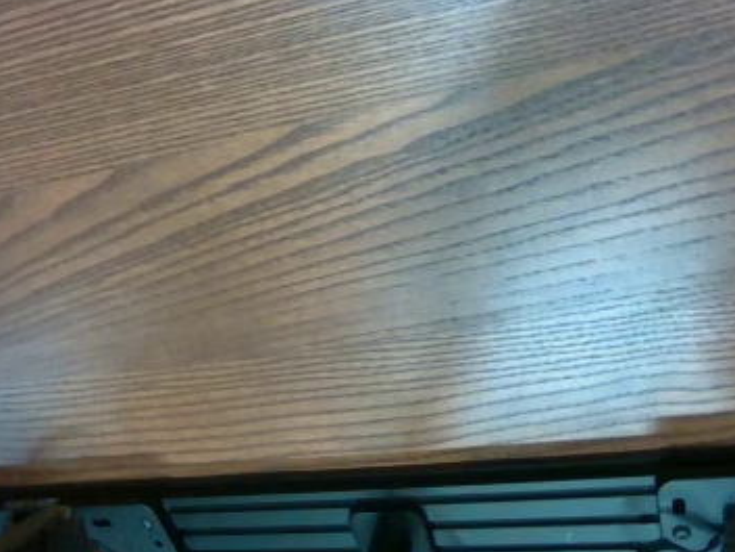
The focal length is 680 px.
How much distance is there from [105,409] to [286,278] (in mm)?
172

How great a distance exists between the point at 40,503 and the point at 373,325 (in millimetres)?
285

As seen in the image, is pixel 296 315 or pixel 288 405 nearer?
pixel 296 315

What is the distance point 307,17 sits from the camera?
29.3 centimetres

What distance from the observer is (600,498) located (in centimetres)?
34.7

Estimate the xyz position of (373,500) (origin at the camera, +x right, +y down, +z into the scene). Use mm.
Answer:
(4, 131, 389)

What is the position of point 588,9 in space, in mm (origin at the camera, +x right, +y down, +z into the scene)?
(87, -104, 262)

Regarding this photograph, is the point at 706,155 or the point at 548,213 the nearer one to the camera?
the point at 706,155

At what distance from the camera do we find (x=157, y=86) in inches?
12.79

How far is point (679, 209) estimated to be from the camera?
287 millimetres

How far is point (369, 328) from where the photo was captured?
0.357 m

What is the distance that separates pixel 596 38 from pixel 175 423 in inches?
12.80

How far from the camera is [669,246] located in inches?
11.66

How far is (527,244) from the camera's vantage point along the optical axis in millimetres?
313

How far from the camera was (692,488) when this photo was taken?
0.330m

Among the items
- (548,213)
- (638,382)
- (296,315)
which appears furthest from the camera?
(296,315)

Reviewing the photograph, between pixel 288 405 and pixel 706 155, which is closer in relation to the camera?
pixel 706 155

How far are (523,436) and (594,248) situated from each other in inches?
4.63

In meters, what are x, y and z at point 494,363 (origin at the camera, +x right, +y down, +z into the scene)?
(0.066, 0.046, 0.347)

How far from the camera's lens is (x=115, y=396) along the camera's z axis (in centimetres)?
43.0

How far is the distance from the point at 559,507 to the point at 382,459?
0.345 feet

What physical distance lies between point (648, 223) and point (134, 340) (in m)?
0.291

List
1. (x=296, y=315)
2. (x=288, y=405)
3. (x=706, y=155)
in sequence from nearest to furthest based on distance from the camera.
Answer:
1. (x=706, y=155)
2. (x=296, y=315)
3. (x=288, y=405)
